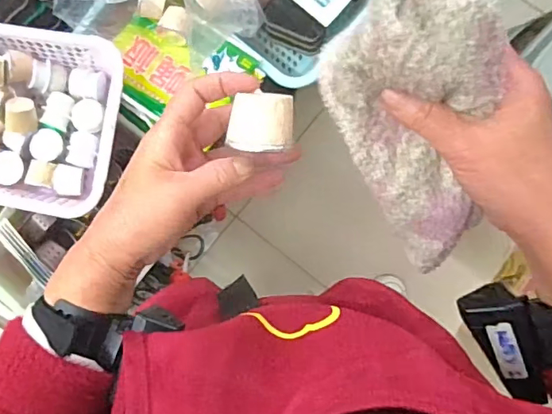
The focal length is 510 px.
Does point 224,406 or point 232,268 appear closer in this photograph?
point 224,406

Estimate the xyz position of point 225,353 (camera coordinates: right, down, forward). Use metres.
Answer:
(-0.026, 0.073, 0.249)

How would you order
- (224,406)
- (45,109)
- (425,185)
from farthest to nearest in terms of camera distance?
1. (45,109)
2. (425,185)
3. (224,406)

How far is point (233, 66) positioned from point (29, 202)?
32.5 centimetres

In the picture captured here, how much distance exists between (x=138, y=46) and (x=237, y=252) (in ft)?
2.226

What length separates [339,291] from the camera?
26.34 inches

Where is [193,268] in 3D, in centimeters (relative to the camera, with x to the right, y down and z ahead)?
(-20.8, 15.3, 123.4)

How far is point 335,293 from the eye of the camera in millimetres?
653

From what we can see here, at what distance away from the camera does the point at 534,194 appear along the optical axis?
0.314 m

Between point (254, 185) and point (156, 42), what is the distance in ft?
1.354

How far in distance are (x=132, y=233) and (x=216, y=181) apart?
0.061 m

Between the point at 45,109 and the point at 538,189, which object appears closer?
the point at 538,189

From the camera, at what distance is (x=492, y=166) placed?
31.8 cm

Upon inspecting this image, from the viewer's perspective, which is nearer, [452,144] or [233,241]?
[452,144]

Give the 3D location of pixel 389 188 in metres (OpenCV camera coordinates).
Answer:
(0.068, -0.011, 0.346)

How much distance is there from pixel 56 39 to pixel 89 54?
45 millimetres

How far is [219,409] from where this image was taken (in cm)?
22.0

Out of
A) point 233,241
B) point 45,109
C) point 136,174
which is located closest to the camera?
point 136,174

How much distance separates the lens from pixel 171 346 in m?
0.238

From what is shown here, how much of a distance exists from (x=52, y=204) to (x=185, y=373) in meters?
0.434

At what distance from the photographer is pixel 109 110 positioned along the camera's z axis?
592 millimetres

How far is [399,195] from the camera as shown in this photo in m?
0.347

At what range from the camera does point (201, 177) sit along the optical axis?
0.309m
